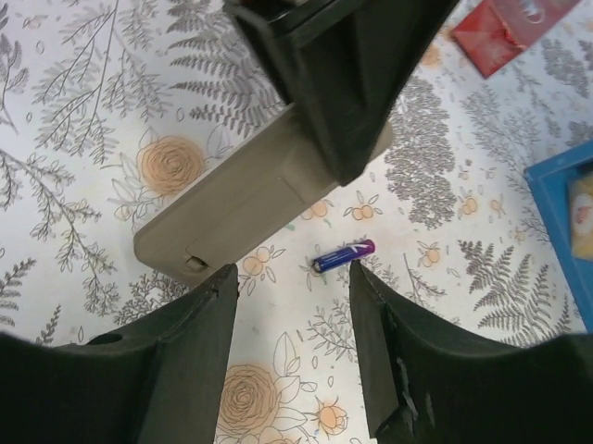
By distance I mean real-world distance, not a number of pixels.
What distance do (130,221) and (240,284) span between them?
74 mm

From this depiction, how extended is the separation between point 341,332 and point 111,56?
0.757 feet

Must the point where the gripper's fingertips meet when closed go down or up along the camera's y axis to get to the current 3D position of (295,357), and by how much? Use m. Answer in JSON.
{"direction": "down", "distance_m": 0.061}

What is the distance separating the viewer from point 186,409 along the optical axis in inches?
3.16

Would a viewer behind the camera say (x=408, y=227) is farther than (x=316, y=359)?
Yes

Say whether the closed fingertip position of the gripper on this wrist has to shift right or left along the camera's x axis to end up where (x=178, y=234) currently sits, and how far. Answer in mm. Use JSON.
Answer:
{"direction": "left", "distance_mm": 52}

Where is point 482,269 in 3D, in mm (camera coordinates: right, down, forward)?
(143, 34, 279)

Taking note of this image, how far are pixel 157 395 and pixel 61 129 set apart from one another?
0.675 ft

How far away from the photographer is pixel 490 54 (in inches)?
12.25

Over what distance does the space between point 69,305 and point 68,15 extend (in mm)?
182

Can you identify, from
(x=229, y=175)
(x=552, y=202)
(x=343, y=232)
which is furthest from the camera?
(x=552, y=202)

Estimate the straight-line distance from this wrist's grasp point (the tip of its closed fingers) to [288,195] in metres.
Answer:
0.038

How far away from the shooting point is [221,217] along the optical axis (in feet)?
0.536

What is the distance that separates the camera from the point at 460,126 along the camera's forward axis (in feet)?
1.008

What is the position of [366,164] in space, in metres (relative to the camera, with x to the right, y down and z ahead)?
(0.031, -0.027, 0.160)

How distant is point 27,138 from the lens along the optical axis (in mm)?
205

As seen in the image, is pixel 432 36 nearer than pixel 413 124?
Yes

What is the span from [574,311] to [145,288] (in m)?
0.330

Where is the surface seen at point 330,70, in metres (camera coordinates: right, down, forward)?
(0.011, -0.051, 0.120)

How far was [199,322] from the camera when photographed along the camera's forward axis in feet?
0.298

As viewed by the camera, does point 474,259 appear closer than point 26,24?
No

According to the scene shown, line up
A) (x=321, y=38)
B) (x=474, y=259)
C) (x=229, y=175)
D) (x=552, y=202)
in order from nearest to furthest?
(x=321, y=38) → (x=229, y=175) → (x=474, y=259) → (x=552, y=202)

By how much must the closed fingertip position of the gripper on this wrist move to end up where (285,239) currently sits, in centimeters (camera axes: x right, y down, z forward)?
(-0.6, -1.1, 8.8)

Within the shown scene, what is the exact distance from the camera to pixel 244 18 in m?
0.112

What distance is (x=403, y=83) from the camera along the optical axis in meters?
0.137

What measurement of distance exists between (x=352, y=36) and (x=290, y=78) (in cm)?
2.3

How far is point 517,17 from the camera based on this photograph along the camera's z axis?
0.300 meters
